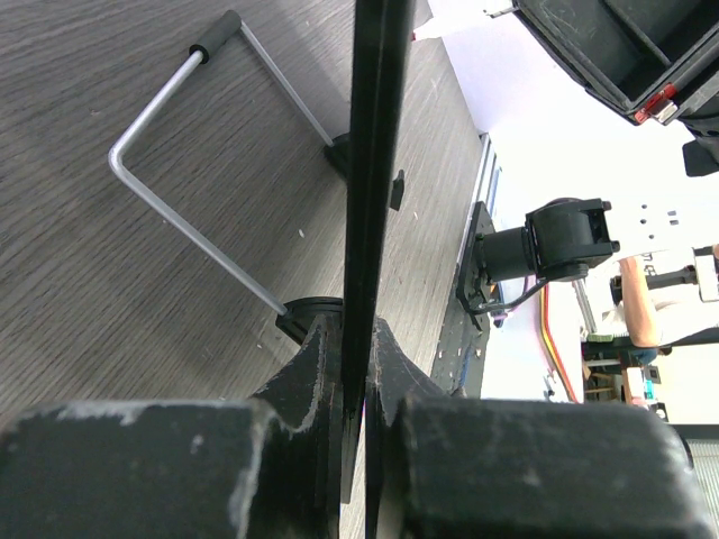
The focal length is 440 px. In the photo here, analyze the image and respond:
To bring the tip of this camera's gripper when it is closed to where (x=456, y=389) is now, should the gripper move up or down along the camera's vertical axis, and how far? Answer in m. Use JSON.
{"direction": "down", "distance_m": 0.094}

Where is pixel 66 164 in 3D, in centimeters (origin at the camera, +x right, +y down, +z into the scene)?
(-11.3, -4.1, 16.7)

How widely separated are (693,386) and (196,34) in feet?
16.74

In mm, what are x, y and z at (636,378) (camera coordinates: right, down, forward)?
(2092, 812, 3311)

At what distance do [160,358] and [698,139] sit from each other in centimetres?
33.4

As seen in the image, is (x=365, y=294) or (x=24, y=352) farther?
(x=24, y=352)

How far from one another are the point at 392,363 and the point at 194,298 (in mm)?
136

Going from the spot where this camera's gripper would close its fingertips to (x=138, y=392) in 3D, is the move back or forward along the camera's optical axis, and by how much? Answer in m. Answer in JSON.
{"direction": "forward", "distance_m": 0.024}

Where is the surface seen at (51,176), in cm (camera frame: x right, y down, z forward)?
(-11.5, -3.5, 16.2)

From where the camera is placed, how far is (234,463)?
31mm

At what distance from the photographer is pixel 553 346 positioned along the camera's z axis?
872mm

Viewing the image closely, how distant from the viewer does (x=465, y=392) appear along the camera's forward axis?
0.45m

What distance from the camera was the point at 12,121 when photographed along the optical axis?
0.15 m

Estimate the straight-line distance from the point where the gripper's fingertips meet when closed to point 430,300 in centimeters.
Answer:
28.9

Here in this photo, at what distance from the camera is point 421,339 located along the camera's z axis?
0.40 metres

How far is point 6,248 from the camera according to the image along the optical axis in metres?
0.15

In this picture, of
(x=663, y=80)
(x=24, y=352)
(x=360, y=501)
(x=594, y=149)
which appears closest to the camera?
(x=24, y=352)

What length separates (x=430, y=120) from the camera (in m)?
0.54

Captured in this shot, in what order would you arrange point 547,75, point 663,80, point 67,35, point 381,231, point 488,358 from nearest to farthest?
point 381,231 → point 67,35 → point 663,80 → point 488,358 → point 547,75

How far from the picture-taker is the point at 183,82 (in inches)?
8.81

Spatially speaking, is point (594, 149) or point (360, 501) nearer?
point (360, 501)

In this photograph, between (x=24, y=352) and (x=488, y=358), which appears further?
(x=488, y=358)

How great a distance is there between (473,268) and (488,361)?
117 mm

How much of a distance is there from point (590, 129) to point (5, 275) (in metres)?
0.79

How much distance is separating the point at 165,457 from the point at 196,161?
21.3cm

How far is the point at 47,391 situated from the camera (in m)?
0.15

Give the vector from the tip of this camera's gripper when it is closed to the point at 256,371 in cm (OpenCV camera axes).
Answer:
(-5.0, 3.3, 7.8)
